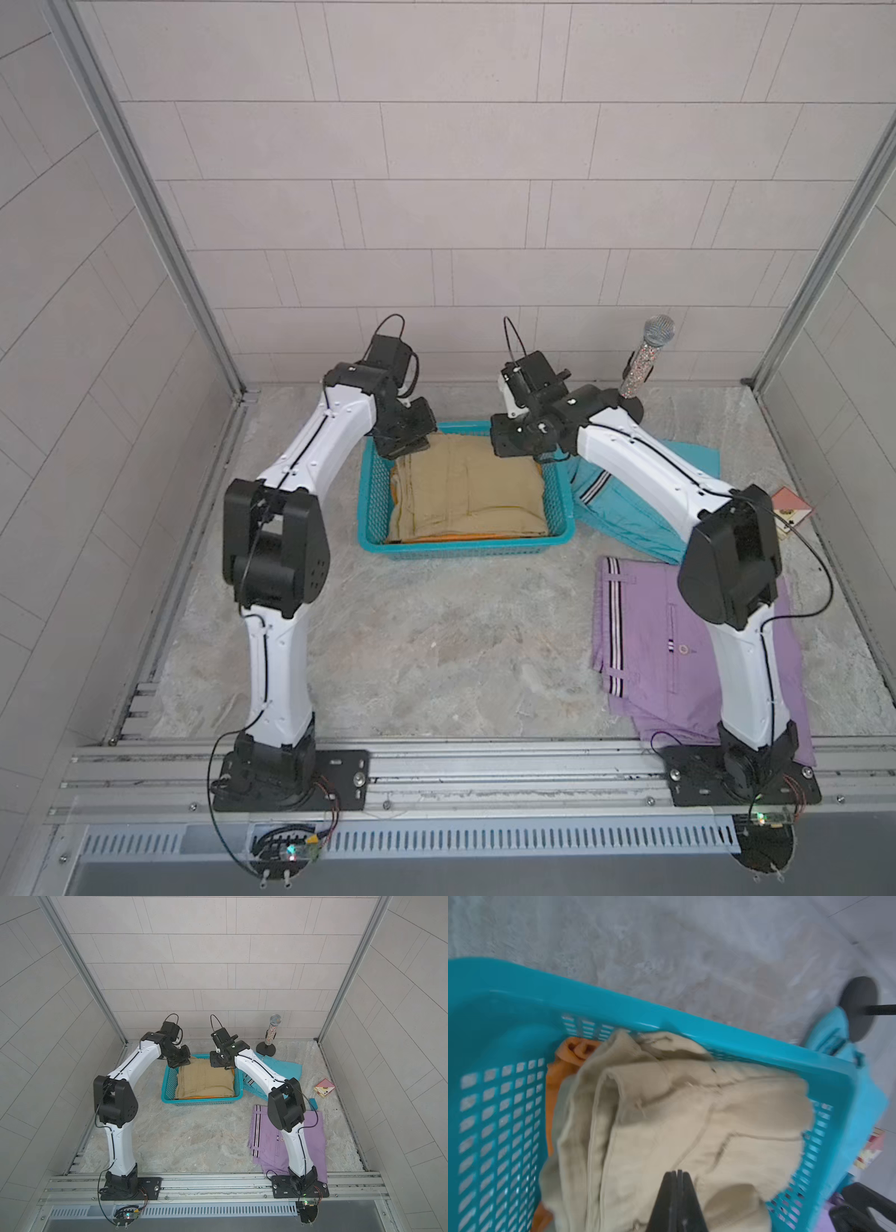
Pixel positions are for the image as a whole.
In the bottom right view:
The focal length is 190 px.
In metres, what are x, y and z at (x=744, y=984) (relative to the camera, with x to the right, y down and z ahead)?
(0.093, -0.097, 0.237)

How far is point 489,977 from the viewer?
0.259 feet

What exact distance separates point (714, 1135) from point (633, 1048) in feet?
0.313

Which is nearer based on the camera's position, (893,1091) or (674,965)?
(674,965)

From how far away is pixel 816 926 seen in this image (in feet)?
0.858

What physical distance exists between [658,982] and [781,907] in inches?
7.53

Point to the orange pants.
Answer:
(551,1082)

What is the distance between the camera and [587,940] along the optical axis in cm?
17.1

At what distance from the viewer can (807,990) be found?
28.3cm

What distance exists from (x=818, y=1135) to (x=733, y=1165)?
0.118 metres

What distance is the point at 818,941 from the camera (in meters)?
0.269

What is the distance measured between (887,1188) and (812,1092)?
0.594m

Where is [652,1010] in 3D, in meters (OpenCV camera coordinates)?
(-0.010, -0.027, 0.102)

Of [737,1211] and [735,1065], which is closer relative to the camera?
[735,1065]

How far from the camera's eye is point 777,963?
9.81 inches

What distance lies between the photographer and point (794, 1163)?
0.195m

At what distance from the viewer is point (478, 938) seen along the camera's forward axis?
14.8cm

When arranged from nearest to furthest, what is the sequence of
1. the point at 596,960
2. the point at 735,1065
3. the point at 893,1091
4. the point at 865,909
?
the point at 735,1065 < the point at 596,960 < the point at 865,909 < the point at 893,1091
